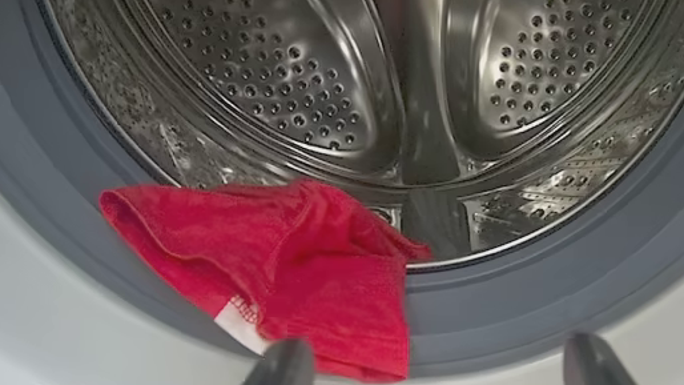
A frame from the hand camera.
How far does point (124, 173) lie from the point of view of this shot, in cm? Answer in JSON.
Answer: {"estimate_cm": 30.5}
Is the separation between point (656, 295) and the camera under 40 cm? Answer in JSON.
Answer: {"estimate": true}
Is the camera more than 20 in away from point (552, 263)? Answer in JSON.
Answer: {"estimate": false}
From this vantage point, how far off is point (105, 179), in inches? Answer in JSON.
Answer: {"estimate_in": 11.4}
